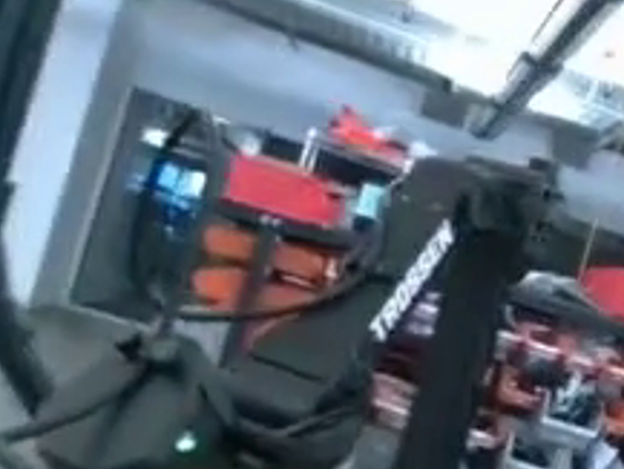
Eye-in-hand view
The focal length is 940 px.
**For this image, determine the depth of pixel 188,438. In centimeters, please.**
42.0 cm.

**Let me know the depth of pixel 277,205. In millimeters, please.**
2847 mm.

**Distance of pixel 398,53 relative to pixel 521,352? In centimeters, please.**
311.2 cm.

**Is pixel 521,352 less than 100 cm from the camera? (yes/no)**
No.

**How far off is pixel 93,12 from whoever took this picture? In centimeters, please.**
533.4 cm.

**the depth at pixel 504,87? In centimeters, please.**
500.4 cm.

